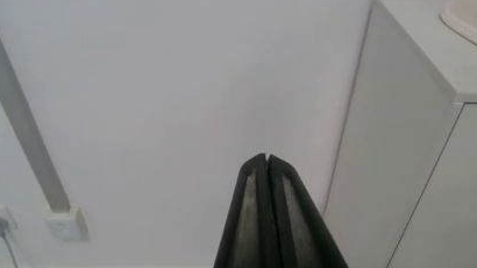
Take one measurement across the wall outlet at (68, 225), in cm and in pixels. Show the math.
Actual size ≈ 7.3 cm
Opposite edges: (50, 230), (84, 222)
Apparent size = √((84 − 50)² + (230 − 222)²) = 35 px
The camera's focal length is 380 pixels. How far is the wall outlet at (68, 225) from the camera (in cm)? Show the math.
Distance = focal length × actual size / apparent size = 380 × 7.3 / 35 = 79.3 cm
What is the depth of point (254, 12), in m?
0.516
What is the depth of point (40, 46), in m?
0.542
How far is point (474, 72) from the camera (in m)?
0.328
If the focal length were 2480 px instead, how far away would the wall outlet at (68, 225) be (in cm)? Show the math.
Distance = focal length × actual size / apparent size = 2480 × 7.3 / 35 = 517.3 cm
